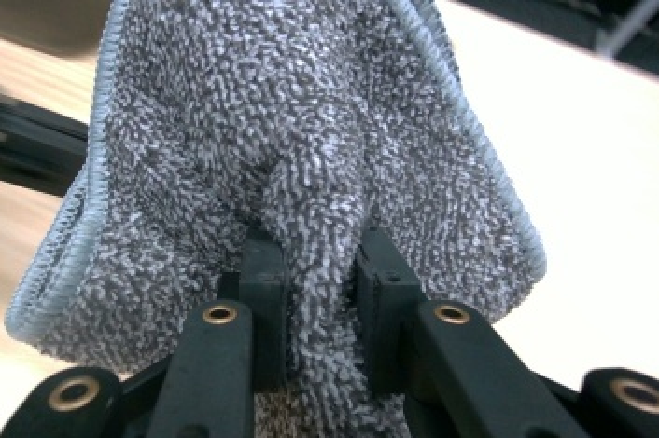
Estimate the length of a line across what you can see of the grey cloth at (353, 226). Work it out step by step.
Actual size ≈ 12.9 cm
Endpoints: (89, 137), (531, 286)
Apparent size = sqrt((531 - 89)^2 + (286 - 137)^2) = 466 px
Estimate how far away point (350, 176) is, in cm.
9.3
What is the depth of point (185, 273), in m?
0.10
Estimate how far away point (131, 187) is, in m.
0.10
